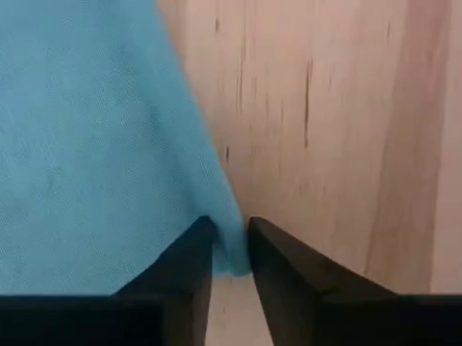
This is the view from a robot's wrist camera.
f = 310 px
If I wanted my jaws lined up with the fabric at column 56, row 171, how far would I slide sideways, in cm? Answer in JSON. Positive means right.
Answer:
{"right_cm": -6.2}
From where this photo was taken, how far away is the fabric, in cm? Answer in JSON.
Answer:
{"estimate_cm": 11.1}
Find how much the fabric is above or below the end effector axis, per the wrist camera. Measure in cm. Answer in JSON. Count down as positive.
Answer:
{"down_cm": -1.8}
